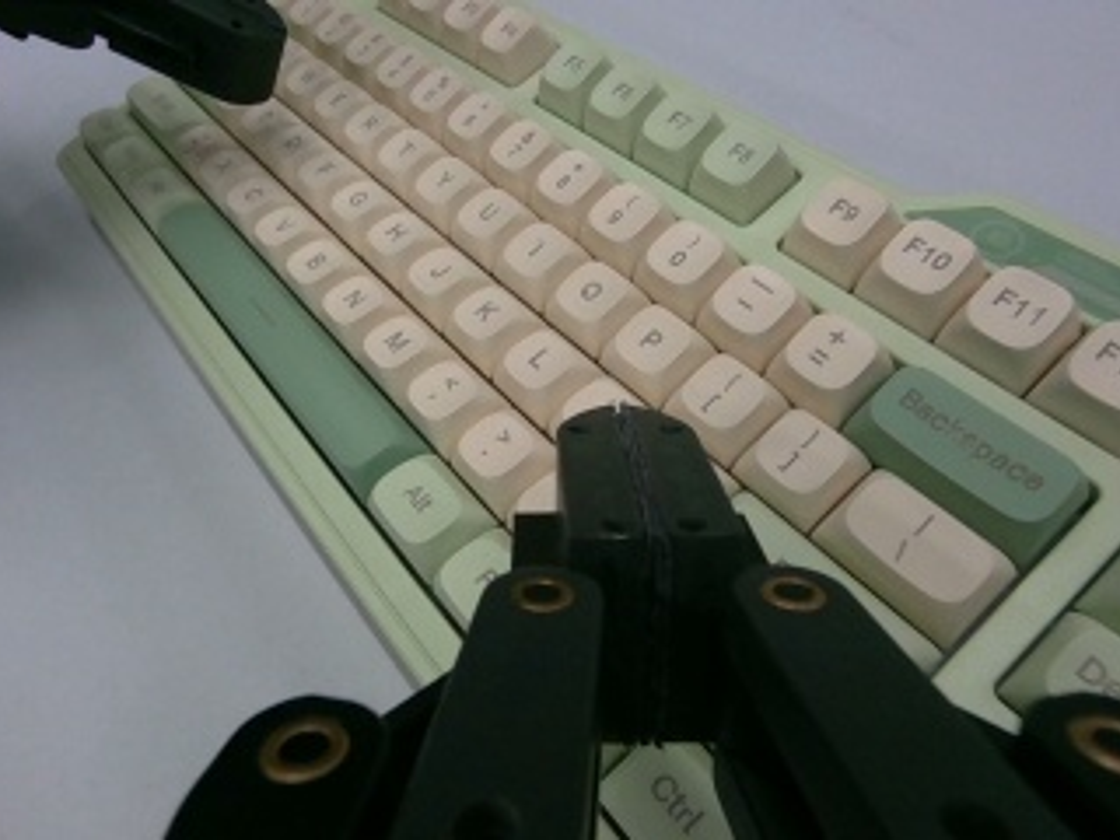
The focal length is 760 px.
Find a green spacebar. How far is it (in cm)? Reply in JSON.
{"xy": [337, 407], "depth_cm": 16.5}
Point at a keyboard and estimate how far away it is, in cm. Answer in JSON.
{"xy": [488, 239], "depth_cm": 18.2}
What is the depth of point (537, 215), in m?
0.188
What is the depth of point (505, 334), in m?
0.167
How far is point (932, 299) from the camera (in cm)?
14.3
